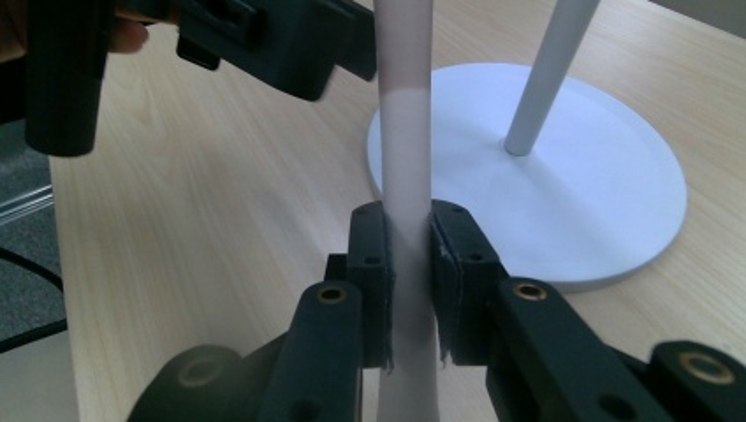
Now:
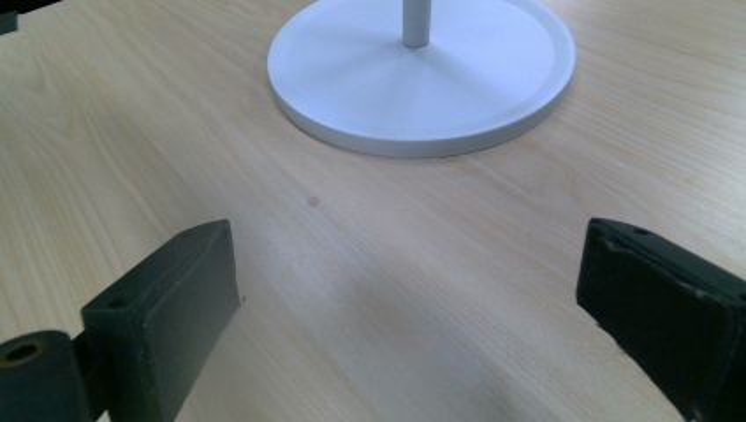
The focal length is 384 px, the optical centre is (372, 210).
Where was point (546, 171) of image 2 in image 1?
[640, 335]
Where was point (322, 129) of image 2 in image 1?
hidden
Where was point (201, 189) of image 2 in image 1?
[289, 275]
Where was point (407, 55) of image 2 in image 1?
[506, 161]
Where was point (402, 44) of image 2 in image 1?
[503, 148]
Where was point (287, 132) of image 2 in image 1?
hidden
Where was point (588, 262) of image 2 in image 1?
on the gripper
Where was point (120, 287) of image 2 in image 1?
on the gripper
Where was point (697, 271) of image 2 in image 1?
on the gripper
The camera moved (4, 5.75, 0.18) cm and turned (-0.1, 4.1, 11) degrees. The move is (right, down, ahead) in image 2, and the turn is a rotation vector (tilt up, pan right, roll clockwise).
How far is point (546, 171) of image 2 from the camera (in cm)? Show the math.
Same point in image 1: (640, 335)
Lens distortion: small
With the camera's turn undone = (640, 335) rotated by (0.1, -4.1, -11) degrees = (619, 280)
Parallax in y = 280 - 171 = 109 px
Pixels from centre = 280 - 210 = 70 px
Depth = (focal length × move down - pixels from centre × move ahead) / parallax = (384 × 5.75 - 70 × 0.18) / 109 = (2208 - 12.6) / 109 = 2195.4 / 109 = 20.1 cm
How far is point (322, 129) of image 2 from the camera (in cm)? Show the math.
Same point in image 1: hidden, so can't triangulate
Depth ≈ 21.9 cm
